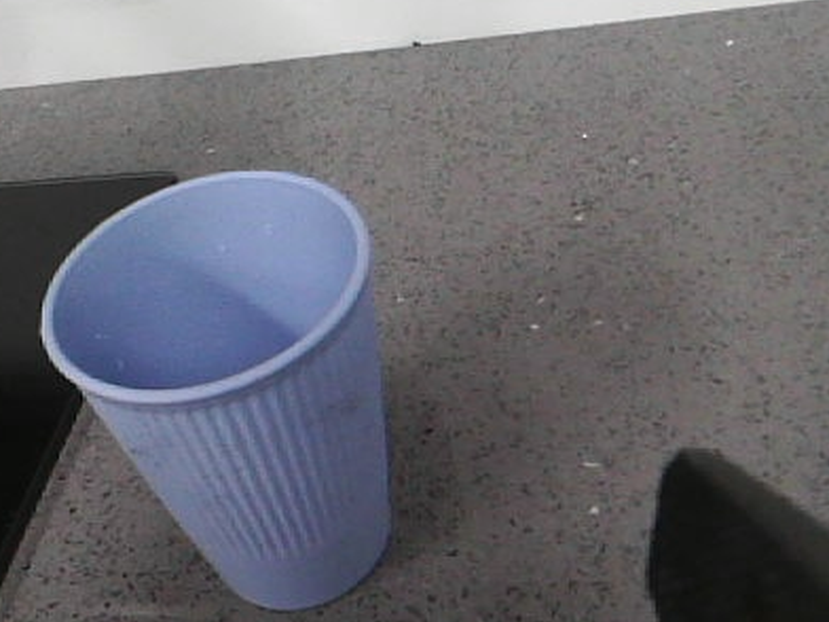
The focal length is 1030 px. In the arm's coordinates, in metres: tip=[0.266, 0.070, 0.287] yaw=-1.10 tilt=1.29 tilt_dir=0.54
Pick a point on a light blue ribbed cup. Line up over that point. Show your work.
Light blue ribbed cup: at (210, 316)
Going straight down, the gripper lands: below the picture
Error right in the picture ≈ -0.052 m
Error up in the picture ≈ 0.153 m
Picture right, in the arm's axes = (cos(yaw), sin(yaw)) = (cos(-1.10), sin(-1.10)) = (0.454, -0.891)
Picture up, in the arm's axes = (-sin(yaw), cos(yaw)) = (0.891, 0.454)
Move = error right × picture right + error up × picture up = -0.052 × (0.454, -0.891) + 0.153 × (0.891, 0.454) = (0.113, 0.116) m
Target = tip + move = (0.266, 0.070) + (0.113, 0.116) = (0.379, 0.186) m
Length of the move = √(0.113² + 0.116²) = 0.162 m
Lined up already (within 0.02 m)? 0.162 ≥ 0.02, so no
